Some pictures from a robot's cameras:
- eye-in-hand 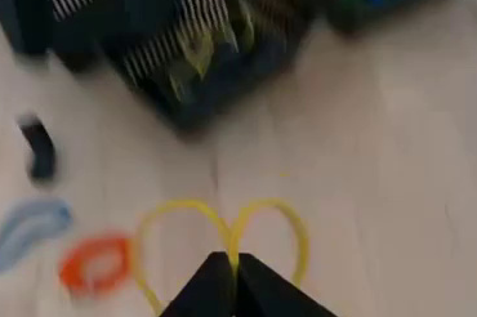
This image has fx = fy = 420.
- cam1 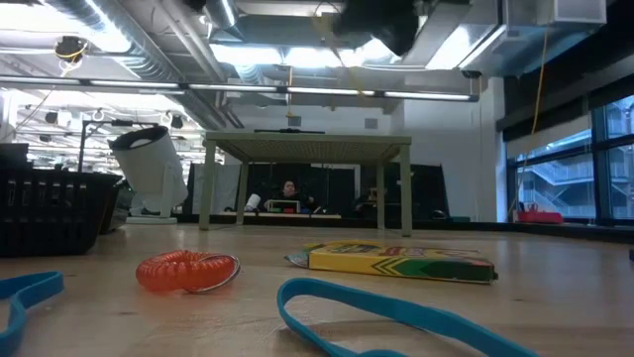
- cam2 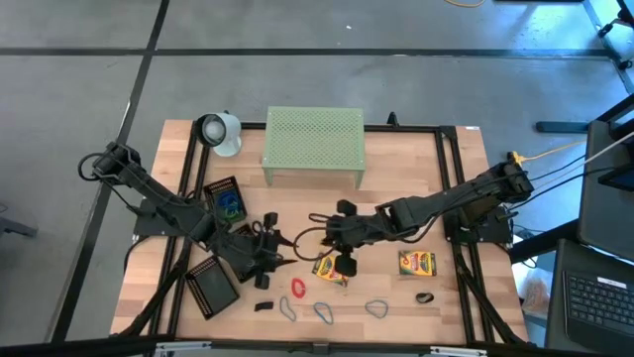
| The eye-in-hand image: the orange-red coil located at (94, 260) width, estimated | 5.1 centimetres. |
